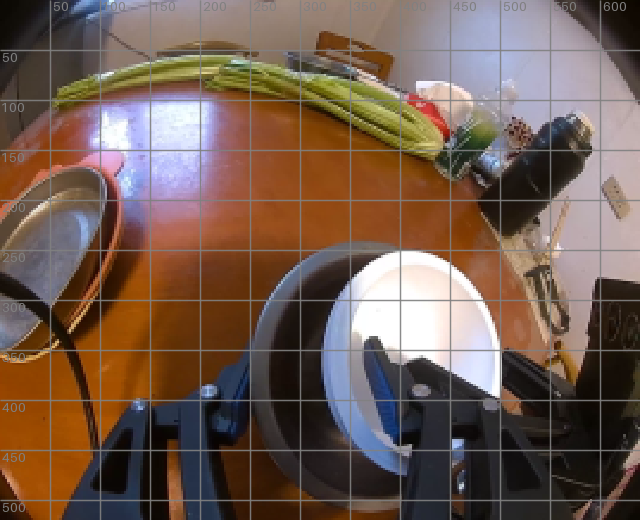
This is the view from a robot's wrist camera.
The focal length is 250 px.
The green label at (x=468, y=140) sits 297 mm from the camera.
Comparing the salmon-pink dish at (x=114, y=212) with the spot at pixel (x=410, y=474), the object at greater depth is the salmon-pink dish at (x=114, y=212).
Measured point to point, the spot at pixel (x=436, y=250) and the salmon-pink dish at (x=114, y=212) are 287 mm apart.
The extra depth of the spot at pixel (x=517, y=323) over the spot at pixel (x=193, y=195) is 73 mm.
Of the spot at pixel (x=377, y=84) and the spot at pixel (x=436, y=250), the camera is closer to the spot at pixel (x=436, y=250).
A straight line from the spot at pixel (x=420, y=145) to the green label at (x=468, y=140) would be 86 mm long.
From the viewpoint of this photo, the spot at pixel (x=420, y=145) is 328 mm away.
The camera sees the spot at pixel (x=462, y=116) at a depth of 342 mm.
